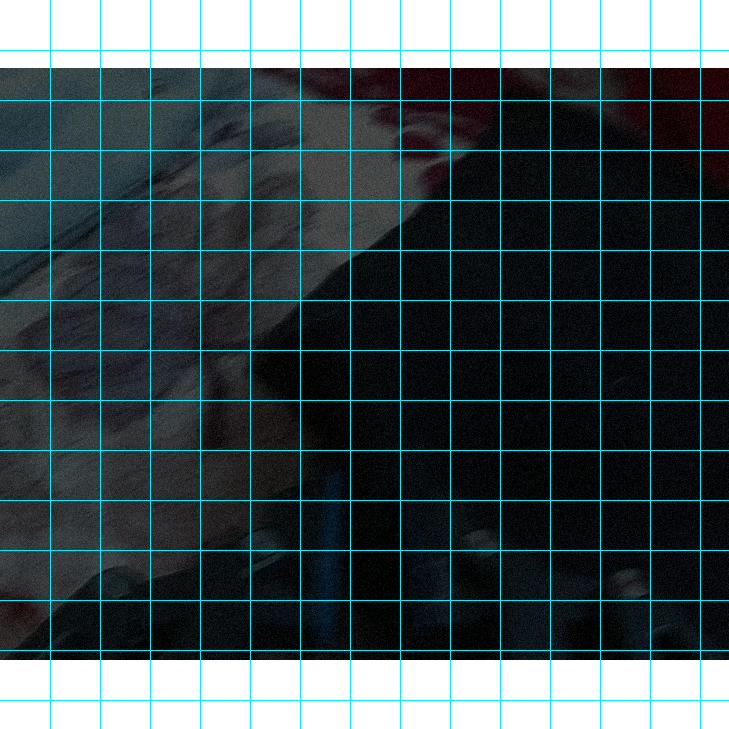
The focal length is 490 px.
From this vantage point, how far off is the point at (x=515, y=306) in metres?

It's 0.155 metres away.

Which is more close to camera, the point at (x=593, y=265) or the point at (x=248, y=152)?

Pretty sure it's the point at (x=593, y=265).

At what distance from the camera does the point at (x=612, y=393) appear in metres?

Around 0.143 metres.

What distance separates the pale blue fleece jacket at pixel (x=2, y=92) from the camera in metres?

I'd estimate 0.141 metres.

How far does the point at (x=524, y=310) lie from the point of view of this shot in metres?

0.154 metres.

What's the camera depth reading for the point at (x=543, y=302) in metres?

0.156 metres or so.

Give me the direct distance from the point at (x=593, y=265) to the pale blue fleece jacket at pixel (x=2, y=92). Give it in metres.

About 0.259 metres.

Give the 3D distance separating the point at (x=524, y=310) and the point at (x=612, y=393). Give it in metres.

My estimate is 0.041 metres.

